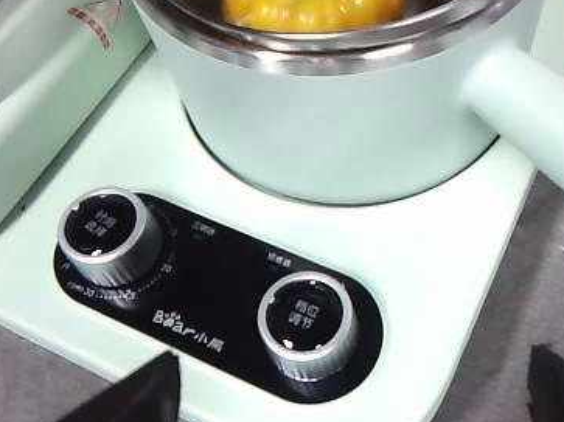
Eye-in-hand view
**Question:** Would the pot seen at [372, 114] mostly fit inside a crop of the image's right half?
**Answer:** yes

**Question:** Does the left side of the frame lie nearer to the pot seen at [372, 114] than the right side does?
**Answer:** no

